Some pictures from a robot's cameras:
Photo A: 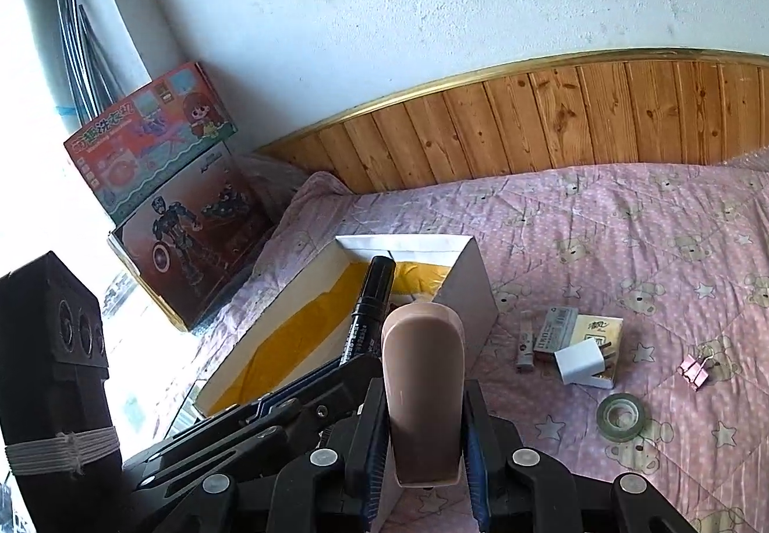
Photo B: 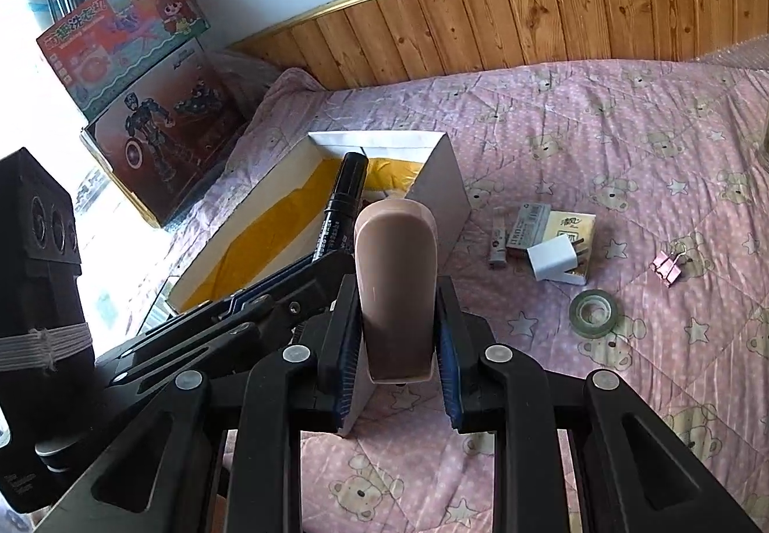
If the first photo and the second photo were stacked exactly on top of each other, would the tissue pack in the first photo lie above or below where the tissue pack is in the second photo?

Below

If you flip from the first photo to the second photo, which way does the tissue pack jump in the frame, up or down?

Up

